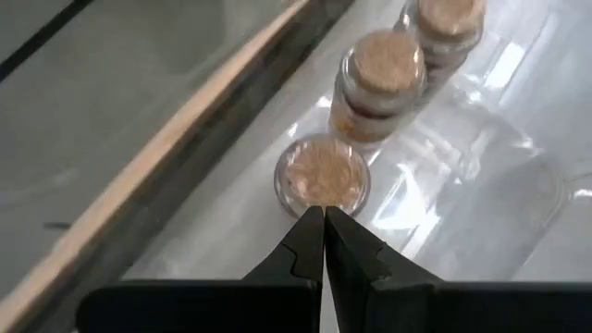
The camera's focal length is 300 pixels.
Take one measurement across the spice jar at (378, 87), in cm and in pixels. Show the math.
Real span ≈ 5.7 cm
Endpoints: (370, 142), (388, 30)
Apparent span = √((388 − 370)² + (142 − 30)²) = 113 px
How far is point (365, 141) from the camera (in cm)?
16.5
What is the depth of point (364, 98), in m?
0.129
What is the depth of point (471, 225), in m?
0.167
